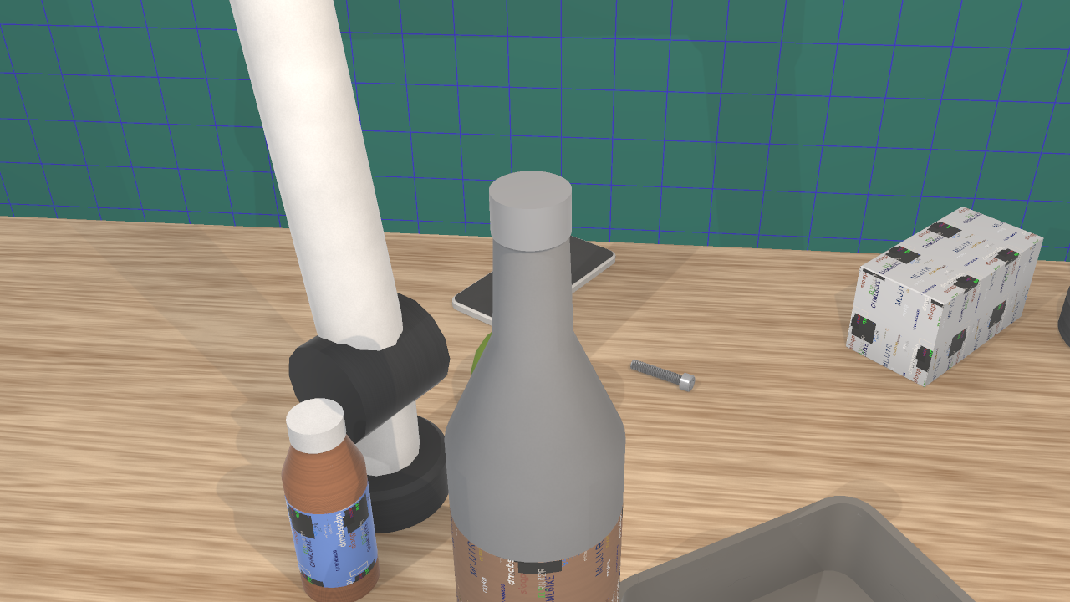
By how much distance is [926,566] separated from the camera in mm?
550

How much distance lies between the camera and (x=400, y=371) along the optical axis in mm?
607

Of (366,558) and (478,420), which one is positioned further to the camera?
(366,558)

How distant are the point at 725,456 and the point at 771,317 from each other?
176 millimetres

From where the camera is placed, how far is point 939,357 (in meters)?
0.760

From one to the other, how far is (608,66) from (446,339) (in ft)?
1.299

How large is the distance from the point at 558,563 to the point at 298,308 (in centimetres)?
48.7

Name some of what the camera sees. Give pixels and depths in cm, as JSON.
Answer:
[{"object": "bottle", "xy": [534, 425], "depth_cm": 40.8}]

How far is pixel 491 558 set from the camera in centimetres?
43.8

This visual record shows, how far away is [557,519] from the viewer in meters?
0.421

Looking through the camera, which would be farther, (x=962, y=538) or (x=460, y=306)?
(x=460, y=306)

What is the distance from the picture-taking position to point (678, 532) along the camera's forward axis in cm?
65.0

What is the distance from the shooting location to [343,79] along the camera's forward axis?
0.542 meters

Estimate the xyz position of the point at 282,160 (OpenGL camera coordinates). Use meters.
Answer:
(-0.131, 0.073, -0.549)

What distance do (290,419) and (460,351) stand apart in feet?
0.871

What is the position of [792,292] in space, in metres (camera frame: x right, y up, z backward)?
(0.212, 0.007, -0.875)

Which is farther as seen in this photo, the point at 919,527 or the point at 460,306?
the point at 460,306

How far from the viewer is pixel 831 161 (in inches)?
43.67
